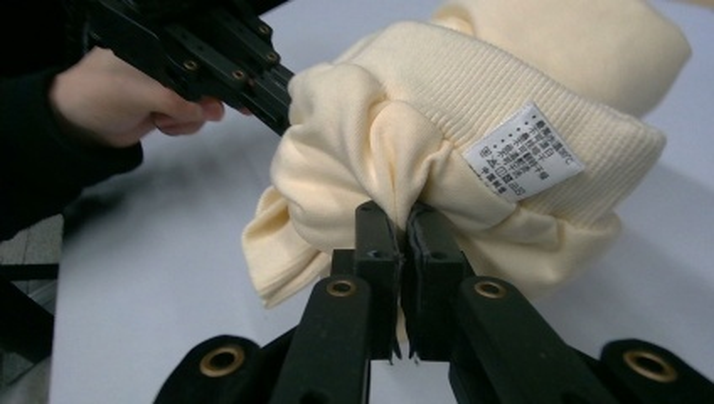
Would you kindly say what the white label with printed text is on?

The white label is on the cream-coloured fabric item.

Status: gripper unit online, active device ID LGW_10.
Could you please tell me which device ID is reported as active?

The active device ID is LGW_10.

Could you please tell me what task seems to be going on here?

Handling or folding a garment.

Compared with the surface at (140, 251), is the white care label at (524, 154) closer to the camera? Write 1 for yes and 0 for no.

1

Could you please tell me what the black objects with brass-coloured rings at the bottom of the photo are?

They are the jaws and linkages of a gripper.

